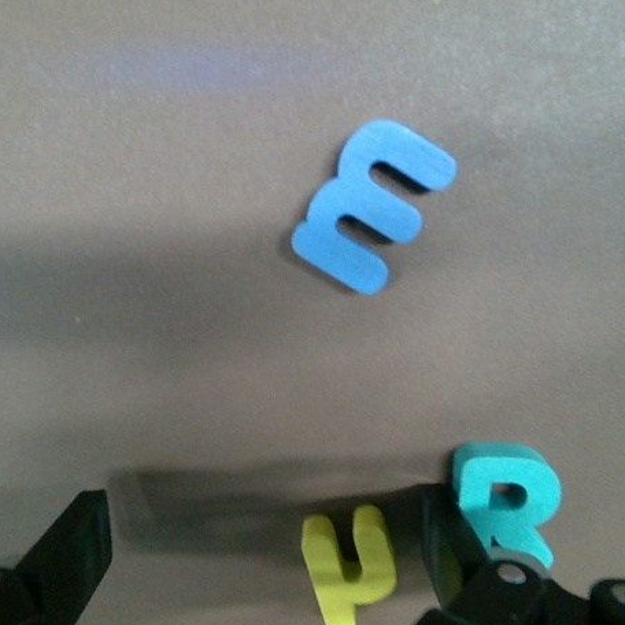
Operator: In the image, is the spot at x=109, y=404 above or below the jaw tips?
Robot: above
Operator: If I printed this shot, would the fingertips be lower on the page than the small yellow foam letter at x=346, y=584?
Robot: no
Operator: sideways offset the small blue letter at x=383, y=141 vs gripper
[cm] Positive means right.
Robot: 2.8
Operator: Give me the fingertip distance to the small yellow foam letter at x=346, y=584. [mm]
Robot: 35
